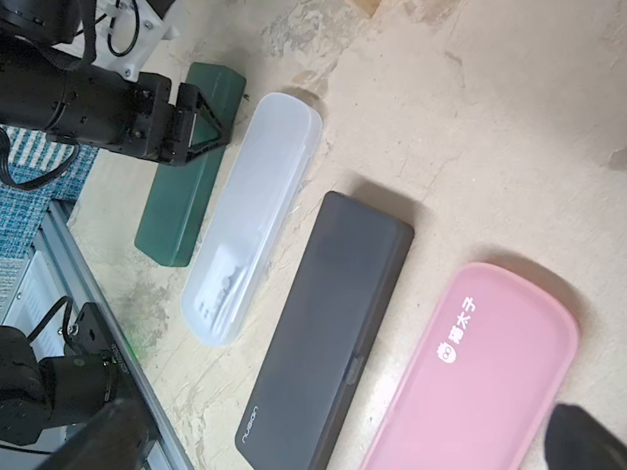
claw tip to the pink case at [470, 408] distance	17.7 centimeters.
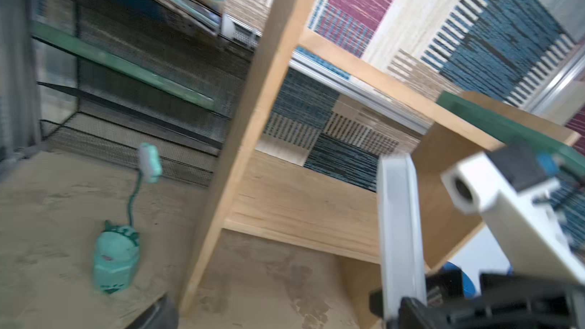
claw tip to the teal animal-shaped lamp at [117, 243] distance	35.1 centimeters.
